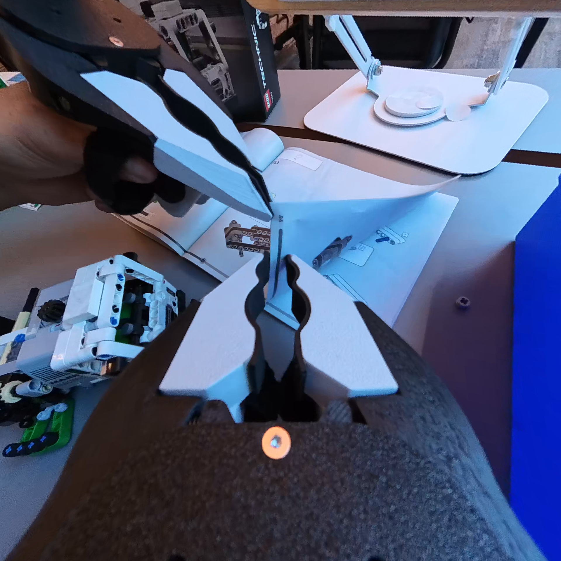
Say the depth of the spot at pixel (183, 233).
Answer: 9.0 inches
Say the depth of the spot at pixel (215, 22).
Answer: 10.1 inches
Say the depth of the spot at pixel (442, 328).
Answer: 6.3 inches
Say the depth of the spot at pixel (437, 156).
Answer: 9.2 inches
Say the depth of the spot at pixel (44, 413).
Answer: 6.5 inches
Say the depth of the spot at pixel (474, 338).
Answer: 6.1 inches
